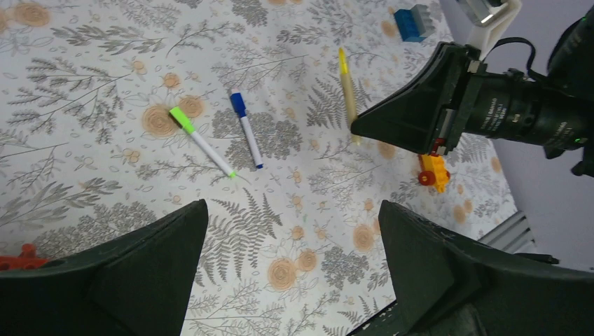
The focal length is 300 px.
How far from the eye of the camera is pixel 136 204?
1.046 feet

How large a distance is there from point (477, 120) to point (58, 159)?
0.40m

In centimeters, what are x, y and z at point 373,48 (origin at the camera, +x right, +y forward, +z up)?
(14.6, 58.0, 23.7)

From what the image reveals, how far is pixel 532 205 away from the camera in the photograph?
0.71 meters

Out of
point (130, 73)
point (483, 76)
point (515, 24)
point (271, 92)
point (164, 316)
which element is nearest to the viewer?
point (164, 316)

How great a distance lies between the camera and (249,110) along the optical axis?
413 mm

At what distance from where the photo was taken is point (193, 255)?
0.13m

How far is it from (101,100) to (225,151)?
0.14m

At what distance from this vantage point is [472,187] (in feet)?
2.12

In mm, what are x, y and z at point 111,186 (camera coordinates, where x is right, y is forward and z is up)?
(-194, 311, -16)

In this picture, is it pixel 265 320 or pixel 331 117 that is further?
pixel 331 117

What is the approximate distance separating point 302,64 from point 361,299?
37.1cm

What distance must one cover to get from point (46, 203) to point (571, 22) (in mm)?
901

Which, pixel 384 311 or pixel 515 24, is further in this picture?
pixel 515 24

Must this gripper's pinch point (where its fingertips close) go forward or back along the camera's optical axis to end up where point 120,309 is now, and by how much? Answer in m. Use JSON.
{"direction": "back", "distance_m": 0.074}

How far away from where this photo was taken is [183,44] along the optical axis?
386 millimetres

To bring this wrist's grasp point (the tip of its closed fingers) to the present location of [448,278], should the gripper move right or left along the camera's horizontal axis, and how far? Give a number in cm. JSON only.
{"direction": "right", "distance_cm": 4.3}

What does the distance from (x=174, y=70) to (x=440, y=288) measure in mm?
381

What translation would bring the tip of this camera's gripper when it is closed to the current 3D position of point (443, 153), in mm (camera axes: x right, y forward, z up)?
(139, 135, 35)

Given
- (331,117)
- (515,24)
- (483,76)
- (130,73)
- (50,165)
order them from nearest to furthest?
(483,76)
(50,165)
(130,73)
(331,117)
(515,24)

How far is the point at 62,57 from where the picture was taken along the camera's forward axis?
314 millimetres

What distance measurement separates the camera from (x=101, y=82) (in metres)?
0.33

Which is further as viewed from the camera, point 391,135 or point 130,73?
point 130,73

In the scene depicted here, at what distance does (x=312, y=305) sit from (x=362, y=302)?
8.7 centimetres

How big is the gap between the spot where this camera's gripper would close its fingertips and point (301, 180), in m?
0.28

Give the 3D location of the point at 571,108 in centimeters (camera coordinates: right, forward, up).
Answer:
(23.1, 25.2, 5.3)

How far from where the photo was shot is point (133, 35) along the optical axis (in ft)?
1.17
